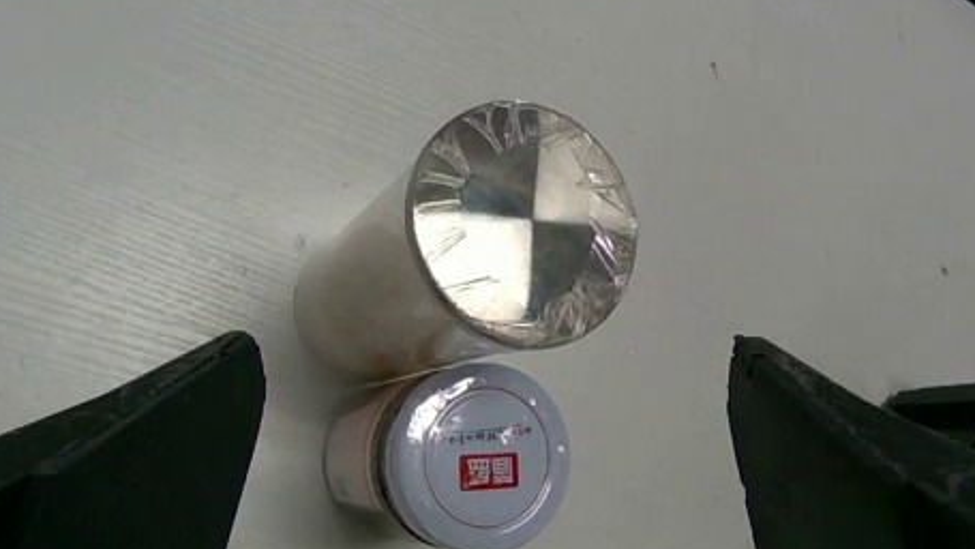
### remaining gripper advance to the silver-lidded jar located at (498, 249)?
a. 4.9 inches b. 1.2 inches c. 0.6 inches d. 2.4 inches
d. 2.4 inches

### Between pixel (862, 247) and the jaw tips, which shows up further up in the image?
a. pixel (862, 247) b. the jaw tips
a. pixel (862, 247)

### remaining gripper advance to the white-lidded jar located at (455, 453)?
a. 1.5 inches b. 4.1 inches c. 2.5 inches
a. 1.5 inches

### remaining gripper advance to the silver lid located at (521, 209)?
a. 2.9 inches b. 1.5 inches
a. 2.9 inches

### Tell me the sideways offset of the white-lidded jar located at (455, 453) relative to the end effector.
left by 0.6 inches

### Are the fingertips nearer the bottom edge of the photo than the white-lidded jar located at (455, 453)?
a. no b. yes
a. no

